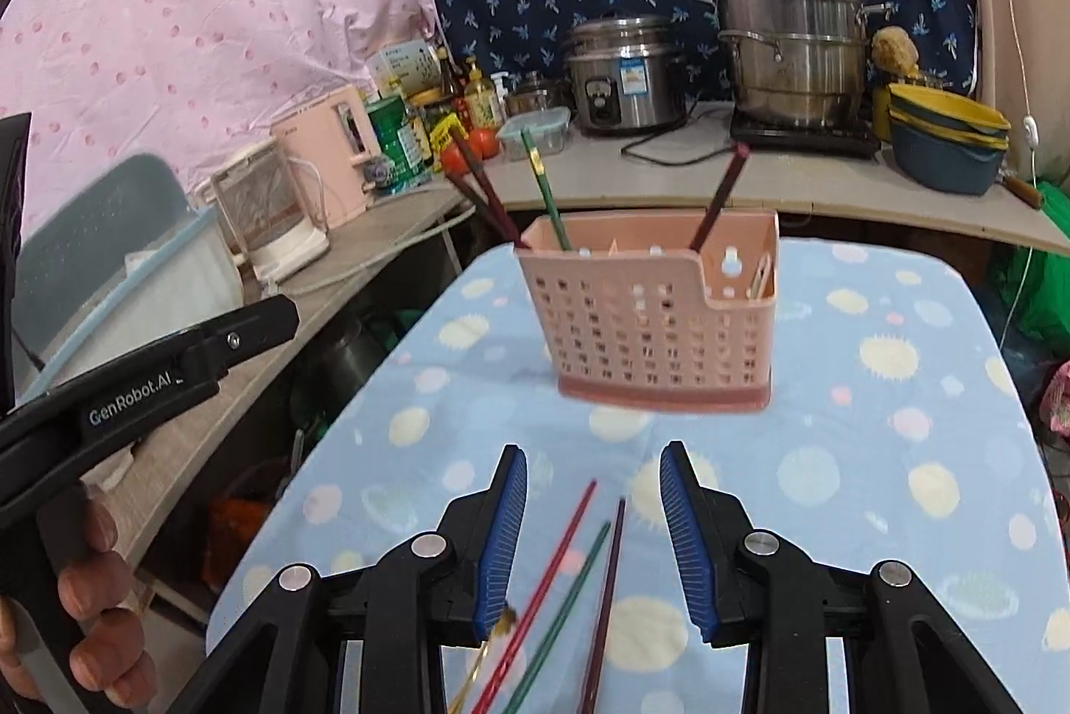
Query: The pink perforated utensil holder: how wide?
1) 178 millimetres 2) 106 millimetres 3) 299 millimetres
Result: 1
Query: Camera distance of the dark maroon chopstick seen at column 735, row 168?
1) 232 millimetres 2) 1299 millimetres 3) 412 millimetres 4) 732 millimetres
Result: 1
